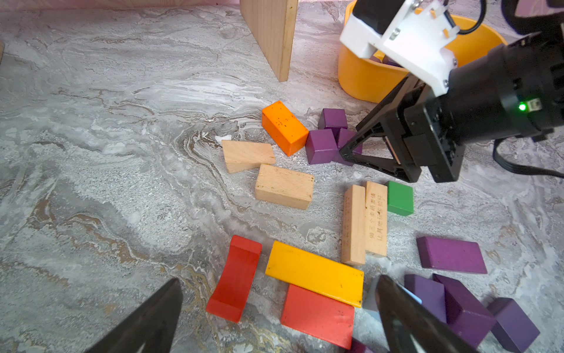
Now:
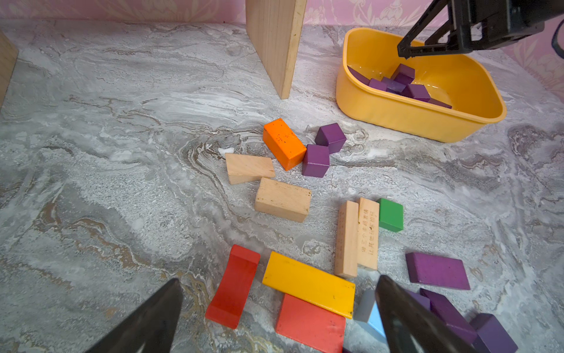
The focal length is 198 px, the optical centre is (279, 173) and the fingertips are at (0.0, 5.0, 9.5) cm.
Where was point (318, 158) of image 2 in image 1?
[321, 143]
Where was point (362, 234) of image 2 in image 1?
[370, 220]
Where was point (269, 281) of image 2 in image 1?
[273, 271]
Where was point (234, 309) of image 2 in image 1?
[237, 302]
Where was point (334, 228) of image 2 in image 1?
[340, 214]
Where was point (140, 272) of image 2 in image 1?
[139, 267]
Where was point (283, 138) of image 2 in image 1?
[283, 121]
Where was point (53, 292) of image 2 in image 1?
[51, 290]
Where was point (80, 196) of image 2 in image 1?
[74, 192]
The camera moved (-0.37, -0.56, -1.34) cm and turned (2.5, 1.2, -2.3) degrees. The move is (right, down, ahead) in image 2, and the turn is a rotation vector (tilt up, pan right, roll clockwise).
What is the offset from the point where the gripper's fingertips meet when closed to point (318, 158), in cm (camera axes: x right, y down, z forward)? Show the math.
In image 1: (321, 143)
Lens distortion: small
Without the rotation = (321, 143) rotated by (-2.5, -1.2, 2.3) degrees = (317, 153)
Shift in y = 153 - 158 = -5 px, too small to triangulate
Estimated depth ≈ 25.0 cm
Right of the camera ≈ 4.9 cm
Down from the camera ≈ -1.7 cm
Offset = (right, down, depth) - fingertips = (4.9, -1.7, 25.0) - (0.0, 5.0, 9.5) = (4.9, -6.7, 15.5) cm
Between the fingers? no
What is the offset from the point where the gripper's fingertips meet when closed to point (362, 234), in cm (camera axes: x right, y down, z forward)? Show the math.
In image 1: (370, 220)
Lens distortion: small
Without the rotation = (370, 220) rotated by (-2.5, -1.2, 2.3) degrees = (364, 232)
Shift in x = 364 - 362 = 2 px, too small to triangulate
Estimated depth ≈ 22.5 cm
Right of the camera ≈ 9.5 cm
Down from the camera ≈ 6.5 cm
Offset = (right, down, depth) - fingertips = (9.5, 6.5, 22.5) - (0.0, 5.0, 9.5) = (9.5, 1.5, 13.0) cm
Between the fingers? no
